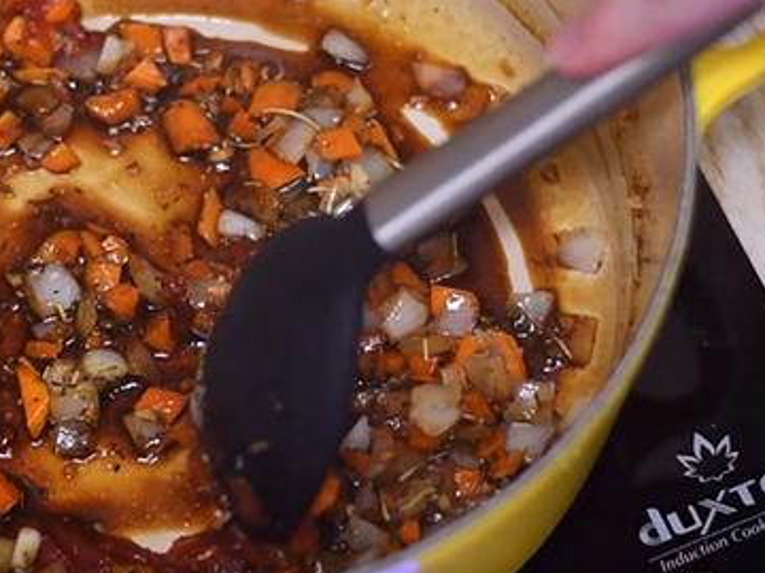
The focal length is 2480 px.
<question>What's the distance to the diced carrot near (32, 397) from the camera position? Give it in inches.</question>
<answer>roughly 26.0in</answer>
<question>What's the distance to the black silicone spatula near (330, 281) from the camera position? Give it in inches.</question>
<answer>roughly 23.5in</answer>
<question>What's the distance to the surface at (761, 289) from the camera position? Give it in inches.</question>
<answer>roughly 26.2in</answer>
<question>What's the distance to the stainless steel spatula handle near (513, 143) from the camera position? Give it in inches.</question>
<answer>roughly 21.9in</answer>
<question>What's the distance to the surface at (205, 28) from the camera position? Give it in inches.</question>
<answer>roughly 29.5in</answer>
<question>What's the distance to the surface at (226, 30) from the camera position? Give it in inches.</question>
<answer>roughly 29.4in</answer>
